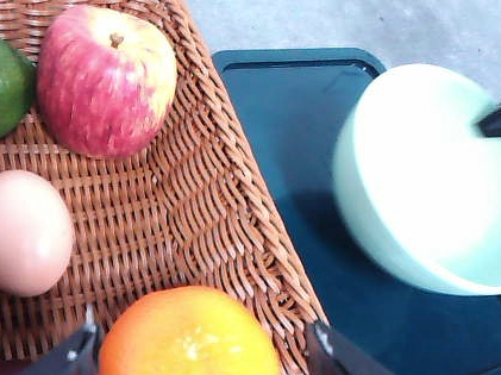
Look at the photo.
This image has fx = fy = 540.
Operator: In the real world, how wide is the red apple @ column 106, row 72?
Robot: 6.7 cm
